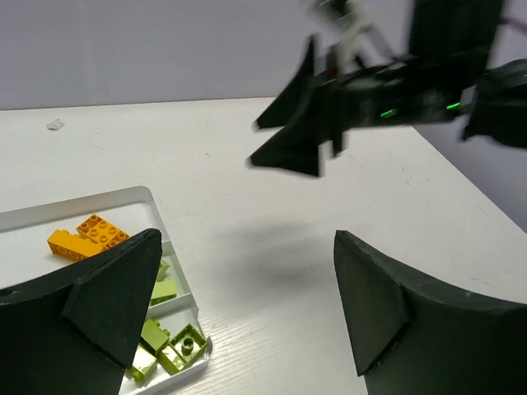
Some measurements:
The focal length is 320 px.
From the camera's view, is it false that the orange-yellow lego at (72, 247) is to the right of the gripper?
[a] yes [b] no
[a]
Switching this landscape shot to portrait by rotating it 90 degrees to the right, is the orange-yellow lego at (72, 247) below or above the lime green lego at (154, 337)?
[a] above [b] below
[a]
Suppose the image is mirrored top-to-bottom; is the lime green lego at (154, 337) then positioned lower in it than the orange-yellow lego at (72, 247)?
[a] no [b] yes
[a]
